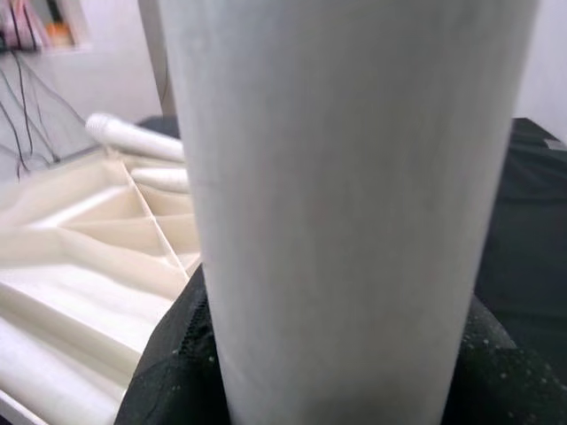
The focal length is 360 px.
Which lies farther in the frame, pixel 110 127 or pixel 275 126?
pixel 110 127

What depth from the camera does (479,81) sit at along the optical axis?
0.046 meters

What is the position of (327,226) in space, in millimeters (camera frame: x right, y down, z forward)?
(6, 3, 52)

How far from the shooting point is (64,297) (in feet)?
0.823

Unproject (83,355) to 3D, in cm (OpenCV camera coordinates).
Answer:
(-11.4, 8.5, 20.0)

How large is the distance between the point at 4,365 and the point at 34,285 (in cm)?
8.1

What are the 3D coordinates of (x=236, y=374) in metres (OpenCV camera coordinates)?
(-0.008, 0.028, 0.059)

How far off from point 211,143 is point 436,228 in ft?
0.116

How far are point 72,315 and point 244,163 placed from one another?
0.789ft

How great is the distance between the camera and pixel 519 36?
0.045m

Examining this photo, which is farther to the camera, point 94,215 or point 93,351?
point 94,215

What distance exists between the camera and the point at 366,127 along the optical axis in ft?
0.152

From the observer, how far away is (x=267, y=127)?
4.8cm

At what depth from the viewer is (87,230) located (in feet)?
1.015

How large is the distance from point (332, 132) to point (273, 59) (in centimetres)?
1.2

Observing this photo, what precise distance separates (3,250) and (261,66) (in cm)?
35.1

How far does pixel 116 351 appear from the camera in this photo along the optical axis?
0.663 feet

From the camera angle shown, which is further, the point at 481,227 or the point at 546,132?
the point at 546,132

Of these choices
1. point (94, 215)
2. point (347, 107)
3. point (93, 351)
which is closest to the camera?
point (347, 107)

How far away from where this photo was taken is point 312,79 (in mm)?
45

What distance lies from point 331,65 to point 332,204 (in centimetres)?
1.8

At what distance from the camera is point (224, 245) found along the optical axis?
5.8 centimetres

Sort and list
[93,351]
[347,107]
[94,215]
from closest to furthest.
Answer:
[347,107] → [93,351] → [94,215]
